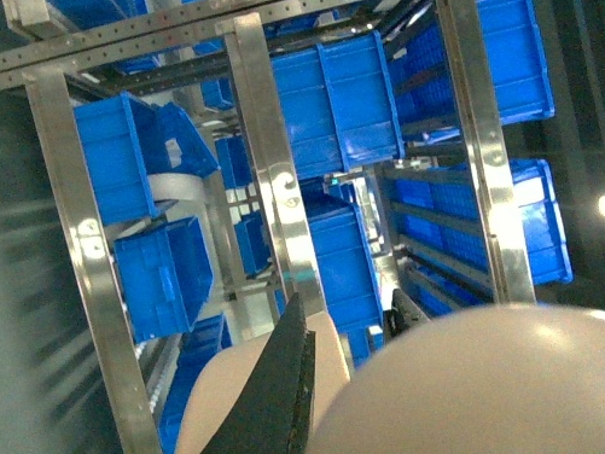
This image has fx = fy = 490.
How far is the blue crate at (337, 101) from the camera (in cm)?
132.1
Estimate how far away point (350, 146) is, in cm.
132.8
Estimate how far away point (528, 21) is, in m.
1.252
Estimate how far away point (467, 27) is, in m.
1.241
